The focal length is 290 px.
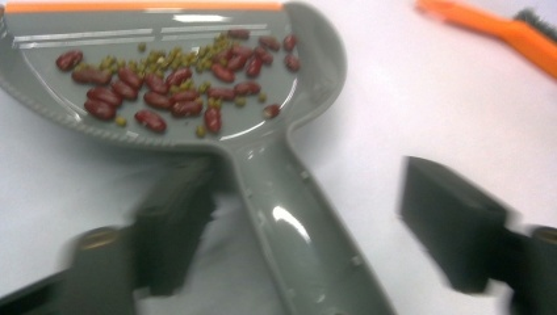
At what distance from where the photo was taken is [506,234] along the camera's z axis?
0.060 meters

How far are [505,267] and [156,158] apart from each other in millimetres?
124

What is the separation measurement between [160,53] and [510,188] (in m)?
0.234

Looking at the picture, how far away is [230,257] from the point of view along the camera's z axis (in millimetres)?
118

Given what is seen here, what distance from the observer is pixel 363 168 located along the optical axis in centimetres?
16.2

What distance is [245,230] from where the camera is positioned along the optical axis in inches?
4.98

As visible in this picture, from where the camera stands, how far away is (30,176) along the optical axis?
0.388 feet

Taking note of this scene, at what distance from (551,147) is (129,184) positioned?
28.9 cm

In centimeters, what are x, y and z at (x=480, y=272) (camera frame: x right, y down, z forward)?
(4.6, 2.6, 6.4)

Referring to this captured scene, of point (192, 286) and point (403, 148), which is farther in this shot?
point (403, 148)

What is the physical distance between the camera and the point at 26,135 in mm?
127

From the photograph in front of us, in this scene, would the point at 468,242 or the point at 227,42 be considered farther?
the point at 227,42

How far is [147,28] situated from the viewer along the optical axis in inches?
7.05

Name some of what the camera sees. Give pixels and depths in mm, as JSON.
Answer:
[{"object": "brush", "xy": [499, 25], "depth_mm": 293}]

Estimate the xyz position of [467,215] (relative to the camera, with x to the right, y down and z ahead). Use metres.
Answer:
(0.043, 0.013, 0.064)

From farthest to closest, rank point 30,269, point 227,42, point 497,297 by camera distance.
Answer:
point 227,42
point 497,297
point 30,269

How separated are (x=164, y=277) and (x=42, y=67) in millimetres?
144

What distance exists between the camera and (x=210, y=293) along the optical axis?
0.359ft
